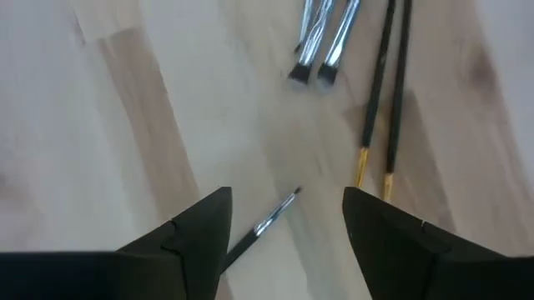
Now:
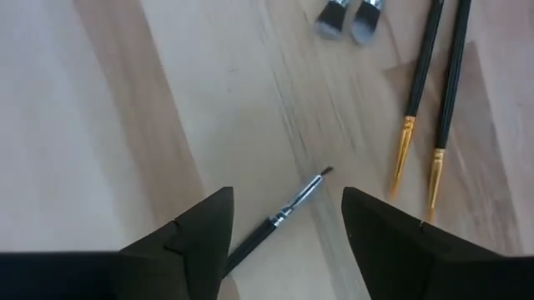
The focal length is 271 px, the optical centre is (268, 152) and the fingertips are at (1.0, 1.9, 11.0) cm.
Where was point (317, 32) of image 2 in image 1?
[289, 85]
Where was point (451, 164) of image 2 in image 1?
[401, 186]
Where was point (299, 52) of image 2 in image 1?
[276, 98]
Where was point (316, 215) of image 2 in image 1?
[292, 226]
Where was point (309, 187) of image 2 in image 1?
[285, 202]
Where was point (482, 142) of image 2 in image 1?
[424, 168]
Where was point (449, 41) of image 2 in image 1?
[392, 89]
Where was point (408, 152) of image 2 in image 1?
[364, 176]
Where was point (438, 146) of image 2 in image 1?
[388, 172]
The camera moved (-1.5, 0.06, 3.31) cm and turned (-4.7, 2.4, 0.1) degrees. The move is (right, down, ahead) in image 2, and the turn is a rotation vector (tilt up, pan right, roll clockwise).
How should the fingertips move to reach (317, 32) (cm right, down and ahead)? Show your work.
Same point in image 1: (289, 85)
Lens distortion: small
Without the rotation = (289, 85) rotated by (4.7, -2.4, -0.1) degrees = (278, 61)
Shift in x = 278 - 317 = -39 px
Pixels from centre = 278 - 268 = 10 px
Depth = (focal length * move right - pixels from centre * move ahead) / shift = (271 * (-1.5) - 10 * 3.31) / (-39) = (-406.5 - 33.1) / (-39) = -439.6 / (-39) = 11.3 cm
Right of the camera = (x - centre x) * depth / focal length = (317 - 268) * 11.3 / 271 = 2.0 cm
Down from the camera = (y - centre y) * depth / focal length = (32 - 152) * 11.3 / 271 = -5.0 cm
Offset = (right, down, depth) - fingertips = (2.0, -5.0, 11.3) - (1.0, 1.9, 11.0) = (1.0, -6.9, 0.3) cm
Between the fingers? no
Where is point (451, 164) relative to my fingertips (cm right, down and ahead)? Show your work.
Same point in image 1: (401, 186)
Lens distortion: small
Without the rotation = (401, 186) rotated by (4.7, -2.4, -0.1) degrees = (386, 163)
Shift in x = 386 - 451 = -65 px
Pixels from centre = 386 - 268 = 118 px
Depth = (focal length * move right - pixels from centre * move ahead) / shift = (271 * (-1.5) - 118 * 3.31) / (-65) = (-406.5 - 390.58) / (-65) = -797.08 / (-65) = 12.3 cm
Right of the camera = (x - centre x) * depth / focal length = (451 - 268) * 12.3 / 271 = 8.3 cm
Down from the camera = (y - centre y) * depth / focal length = (164 - 152) * 12.3 / 271 = 0.5 cm
Offset = (right, down, depth) - fingertips = (8.3, 0.5, 12.3) - (1.0, 1.9, 11.0) = (7.3, -1.4, 1.3) cm
Between the fingers? no
